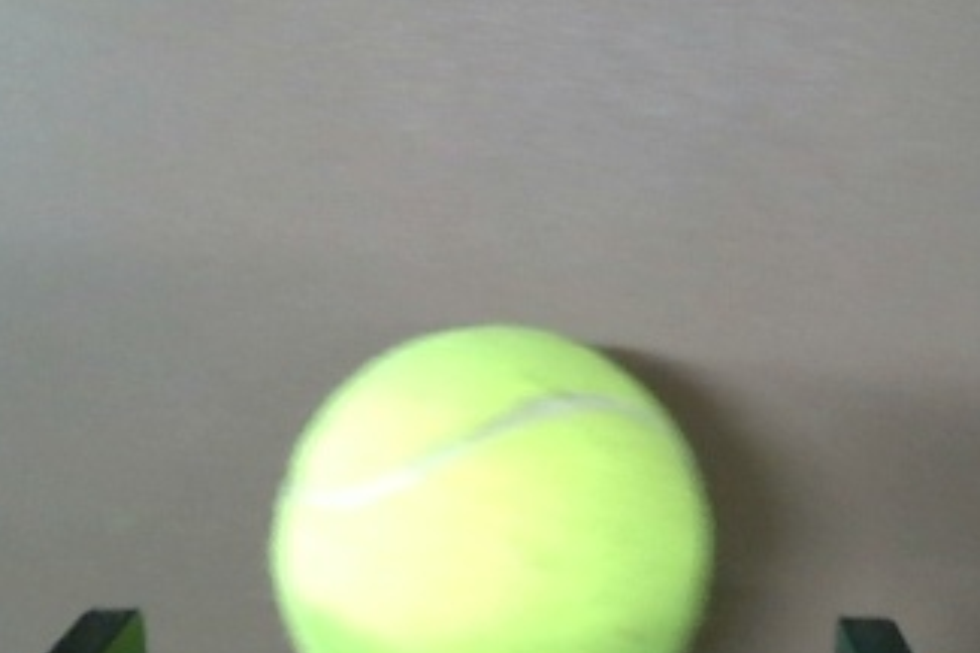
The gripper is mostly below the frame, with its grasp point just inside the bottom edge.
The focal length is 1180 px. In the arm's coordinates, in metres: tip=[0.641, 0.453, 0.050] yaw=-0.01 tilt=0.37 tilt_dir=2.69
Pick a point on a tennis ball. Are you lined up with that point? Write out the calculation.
Tennis ball: at (494, 524)
Going straight down, the gripper lands at: (501, 645)
Offset right in the image ≈ 0.002 m
Offset up in the image ≈ 0.018 m
Image right, in the arm's axes = (cos(yaw), sin(yaw)) = (cos(-0.01), sin(-0.01)) = (1.000, -0.010)
Image up, in the arm's axes = (-sin(yaw), cos(yaw)) = (0.010, 1.000)
Move = offset right × image right + offset up × image up = 0.002 × (1.000, -0.010) + 0.018 × (0.010, 1.000) = (0.002, 0.018) m
New position = tip + move = (0.641, 0.453) + (0.002, 0.018) = (0.643, 0.471) m
Distance to move = √(0.002² + 0.018²) = 0.018 m
Lined up (within 0.02 m)? 0.018 < 0.02, so yes
